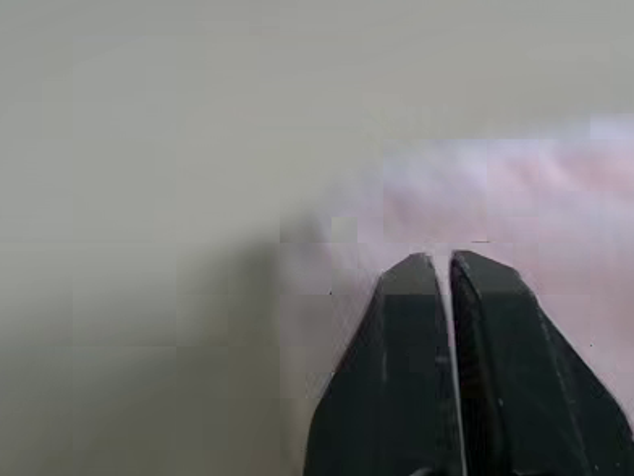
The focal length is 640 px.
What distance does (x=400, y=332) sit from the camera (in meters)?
0.071

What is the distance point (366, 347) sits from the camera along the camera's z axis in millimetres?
70

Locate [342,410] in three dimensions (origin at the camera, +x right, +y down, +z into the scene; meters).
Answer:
(0.003, 0.017, 0.064)

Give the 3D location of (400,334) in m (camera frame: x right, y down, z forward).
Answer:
(0.009, 0.011, 0.071)

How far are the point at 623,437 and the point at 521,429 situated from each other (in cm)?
1.0

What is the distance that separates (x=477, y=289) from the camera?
7.8 centimetres

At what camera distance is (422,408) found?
6.3 centimetres

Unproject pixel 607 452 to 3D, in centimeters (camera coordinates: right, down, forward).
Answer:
(2.8, 2.0, 5.9)

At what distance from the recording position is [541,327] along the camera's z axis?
7.0cm

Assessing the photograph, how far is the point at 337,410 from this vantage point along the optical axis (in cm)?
6.4

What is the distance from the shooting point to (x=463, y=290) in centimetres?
8.0

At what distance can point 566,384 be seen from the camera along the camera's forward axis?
0.064 m

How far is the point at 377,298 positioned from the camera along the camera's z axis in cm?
7.8
